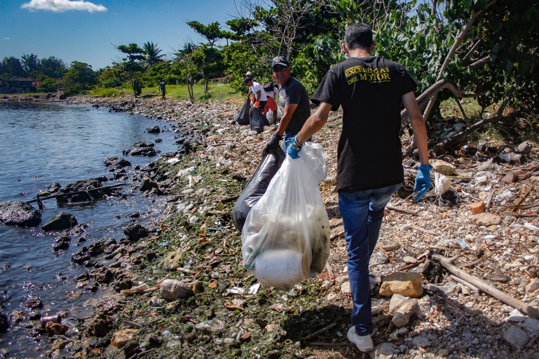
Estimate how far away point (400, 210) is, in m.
4.18
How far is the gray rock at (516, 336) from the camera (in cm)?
224.4
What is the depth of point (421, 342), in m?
2.42
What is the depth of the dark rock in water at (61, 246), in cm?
631.6
